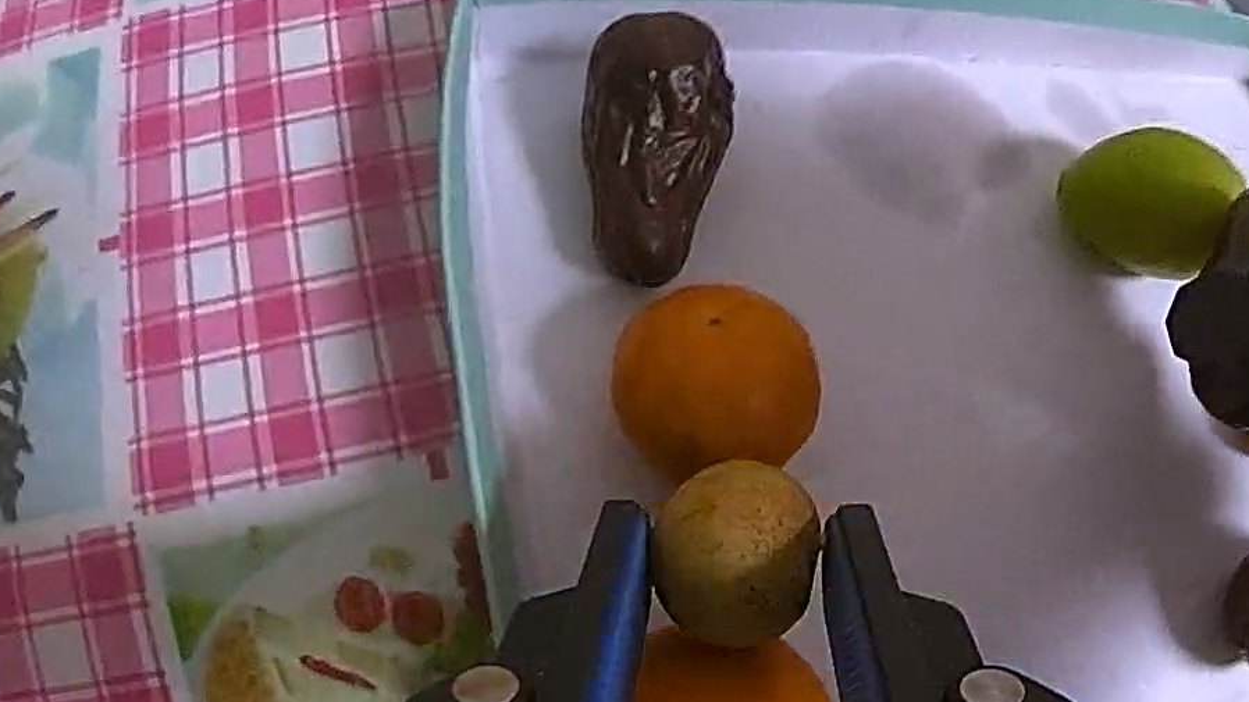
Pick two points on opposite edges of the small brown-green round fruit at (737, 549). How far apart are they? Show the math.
Real span ≈ 2.7 cm
Opposite edges: (737, 460), (737, 648)
Span in the image = 648 - 460 = 188 px
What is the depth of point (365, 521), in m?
0.14
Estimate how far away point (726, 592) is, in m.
0.11
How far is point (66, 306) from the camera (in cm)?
13.9
